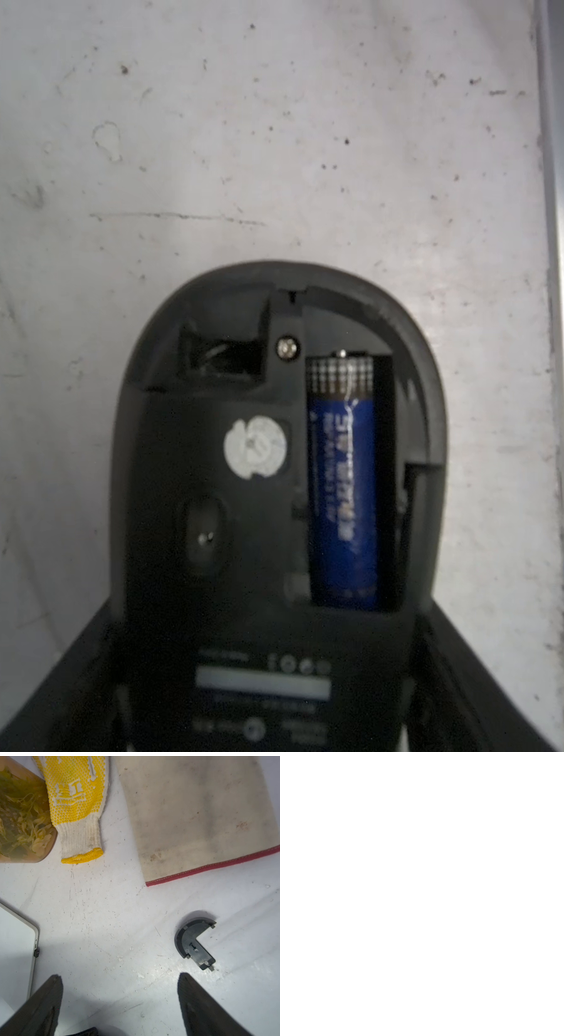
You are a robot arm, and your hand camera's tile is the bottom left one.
Relative to my gripper, is the wireless mouse receiver at (x=36, y=952) on the left or the right?
left
Relative to my gripper, is the battery cover at (x=195, y=942) on the left or the right?
right
How much does the wrist need to advance for the fingertips to be even with the wireless mouse receiver at (x=36, y=952)? Use millimeters. No need to be exact. Just the number.
168
At what distance from the camera does the battery cover at (x=195, y=942) appear? Use millimeters. No need to be exact. Just the number.
186
